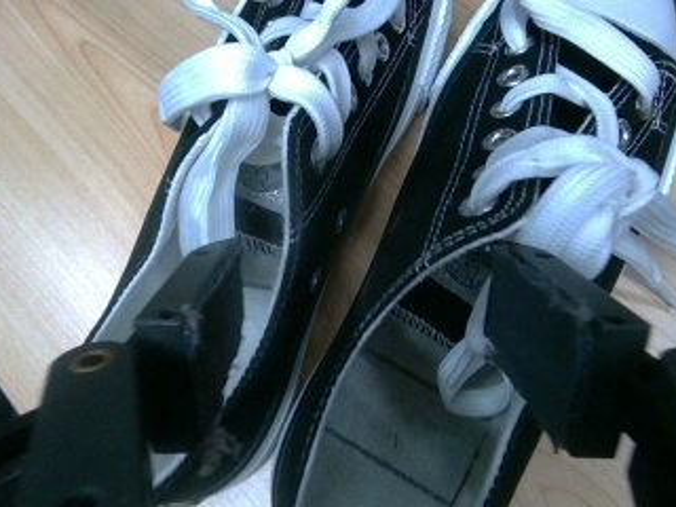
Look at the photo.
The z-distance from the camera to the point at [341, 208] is 15 cm.
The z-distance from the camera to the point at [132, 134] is 21 cm.
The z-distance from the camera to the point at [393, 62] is 17 cm.
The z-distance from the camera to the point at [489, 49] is 17 cm.
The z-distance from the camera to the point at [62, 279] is 19 cm.
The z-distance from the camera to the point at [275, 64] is 12 cm.
